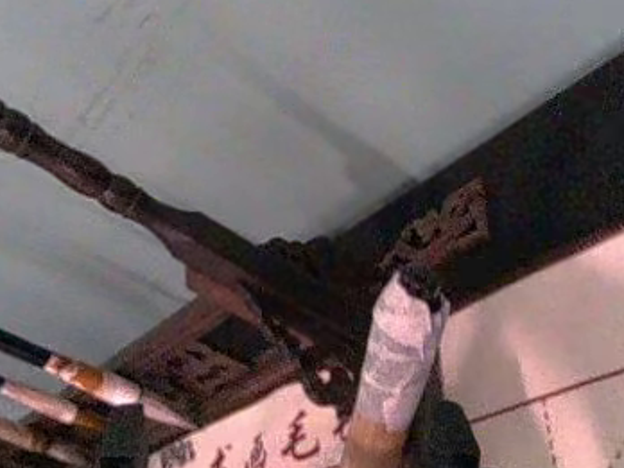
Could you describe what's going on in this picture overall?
Several pale-tipped brushes hang or rest near a dark, carved wooden frame, set against a plain greyish surface. Below the frame there are pale sheets or panels, one of them with dark East Asian characters. In the foreground is a whitish, wrapped-looking object with a dark, ragged tip.

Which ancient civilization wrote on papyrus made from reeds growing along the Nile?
The ancient Egyptians wrote on papyrus.

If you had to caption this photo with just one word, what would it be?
Calligraphy

Depth reading at the brush at pixel (373, 452), in centimetres?
16.1 cm

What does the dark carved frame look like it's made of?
Dark wood

